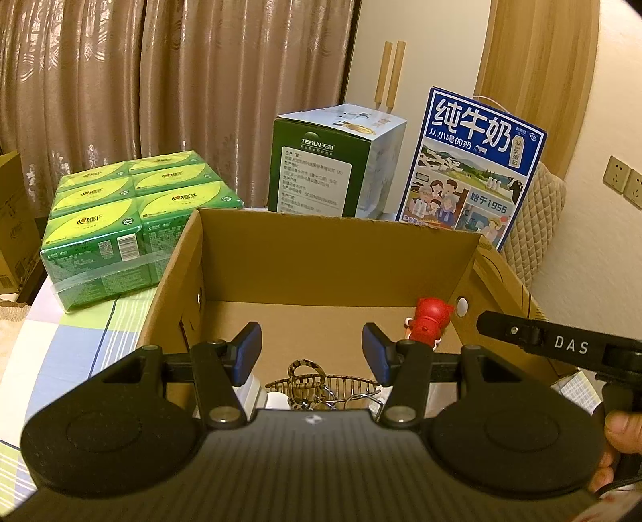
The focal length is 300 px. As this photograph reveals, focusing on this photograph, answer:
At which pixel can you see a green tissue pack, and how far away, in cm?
(120, 217), 30.2 cm

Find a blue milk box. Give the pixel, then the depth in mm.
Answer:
(470, 165), 466 mm

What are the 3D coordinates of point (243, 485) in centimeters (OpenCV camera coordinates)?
(-1.2, 4.0, 4.0)

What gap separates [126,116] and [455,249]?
1.33 metres

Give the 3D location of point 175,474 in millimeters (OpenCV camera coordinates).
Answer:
(-25, 40, 39)

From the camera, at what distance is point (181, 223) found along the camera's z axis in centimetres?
32.6

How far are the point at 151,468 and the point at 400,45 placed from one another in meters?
0.98

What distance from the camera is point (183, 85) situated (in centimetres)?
99.2

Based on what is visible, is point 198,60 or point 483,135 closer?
point 483,135

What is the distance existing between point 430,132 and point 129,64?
1.18m

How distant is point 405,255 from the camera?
332mm

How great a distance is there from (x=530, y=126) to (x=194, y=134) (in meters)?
1.21

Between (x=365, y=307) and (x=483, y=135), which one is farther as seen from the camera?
(x=483, y=135)

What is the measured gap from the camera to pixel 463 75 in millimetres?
509

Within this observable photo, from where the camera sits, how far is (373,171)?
14.46 inches

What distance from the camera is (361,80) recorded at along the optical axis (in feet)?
3.28

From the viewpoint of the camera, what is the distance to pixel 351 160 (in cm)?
32.8

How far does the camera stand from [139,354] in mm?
84

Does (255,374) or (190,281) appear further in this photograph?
(255,374)
